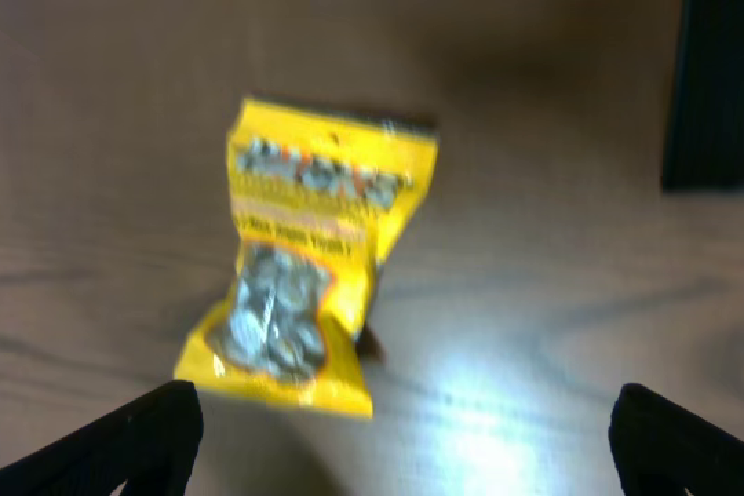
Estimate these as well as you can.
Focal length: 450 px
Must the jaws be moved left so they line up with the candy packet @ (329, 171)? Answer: yep
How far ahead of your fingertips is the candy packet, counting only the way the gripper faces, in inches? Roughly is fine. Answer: 6
